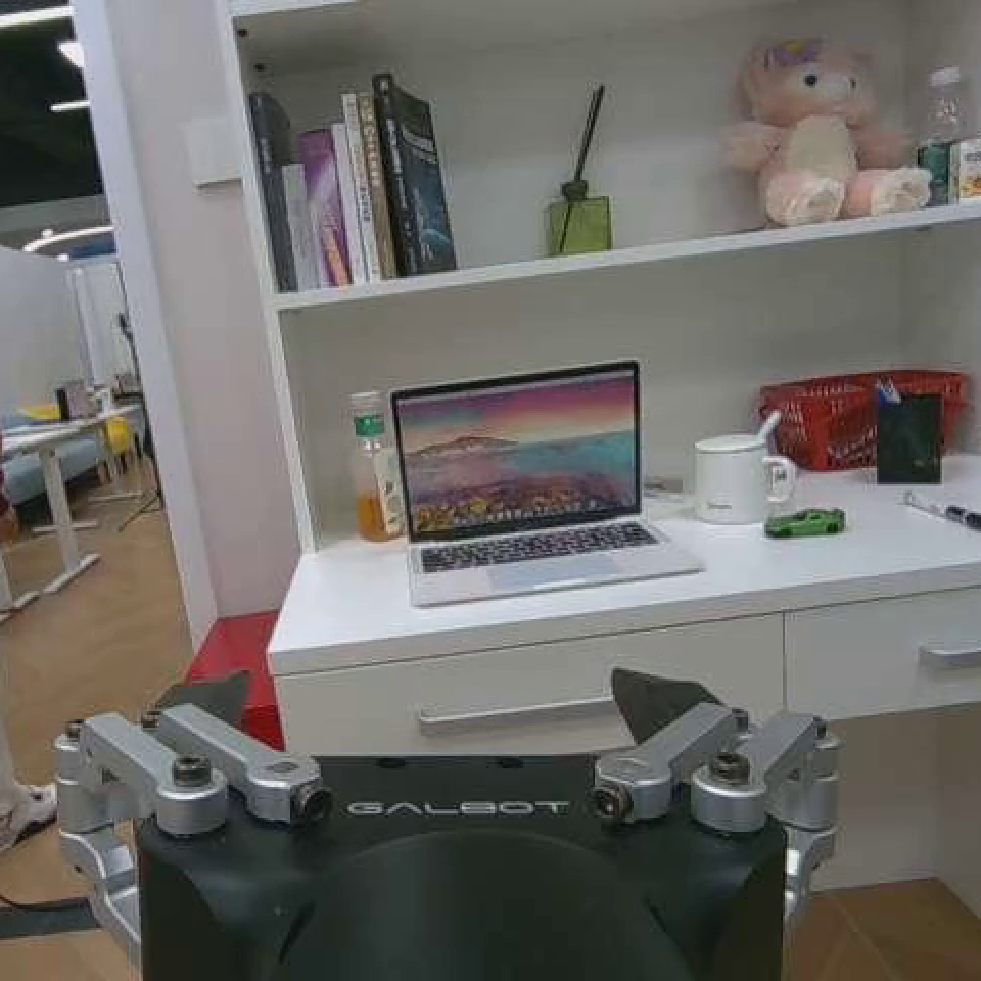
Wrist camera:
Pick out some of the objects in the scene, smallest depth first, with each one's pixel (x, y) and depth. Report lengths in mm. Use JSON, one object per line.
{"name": "green toy car", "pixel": [808, 522], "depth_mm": 894}
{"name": "white mug", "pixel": [738, 481], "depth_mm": 963}
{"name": "silver laptop", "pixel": [514, 485], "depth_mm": 1010}
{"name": "book", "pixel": [366, 109], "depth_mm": 1024}
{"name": "black pen holder", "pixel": [910, 430], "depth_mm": 1033}
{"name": "book", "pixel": [315, 148], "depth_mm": 1049}
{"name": "book", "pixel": [360, 180], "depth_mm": 1050}
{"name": "book", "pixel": [270, 125], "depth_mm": 1054}
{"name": "book", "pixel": [354, 250], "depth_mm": 1082}
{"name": "book", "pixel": [301, 234], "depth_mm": 1090}
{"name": "book", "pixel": [419, 213], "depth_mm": 1095}
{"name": "pink teddy bear", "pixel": [816, 148], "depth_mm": 1112}
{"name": "red plastic basket", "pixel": [830, 422], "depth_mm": 1138}
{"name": "green reed diffuser", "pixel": [577, 223], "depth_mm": 1208}

